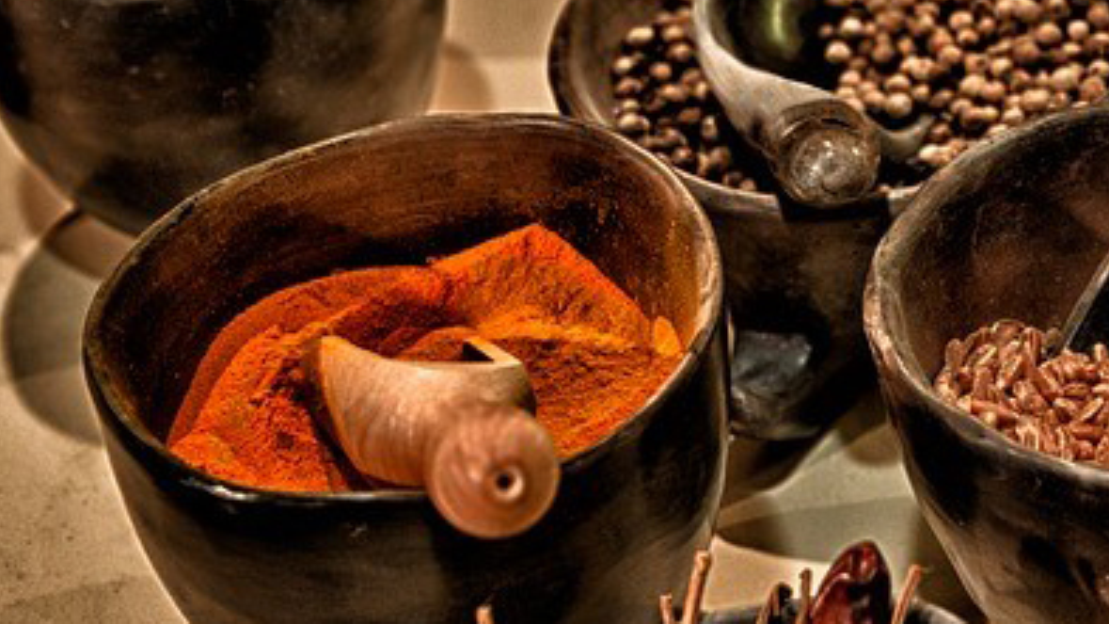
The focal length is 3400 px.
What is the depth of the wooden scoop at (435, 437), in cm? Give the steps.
Edges: (328, 434), (549, 434)
Real span ≈ 3.3 cm
Apparent span = 549 - 328 = 221 px
Depth = focal length * real span / apparent span = 3400 * 3.3 / 221 = 50.8 cm
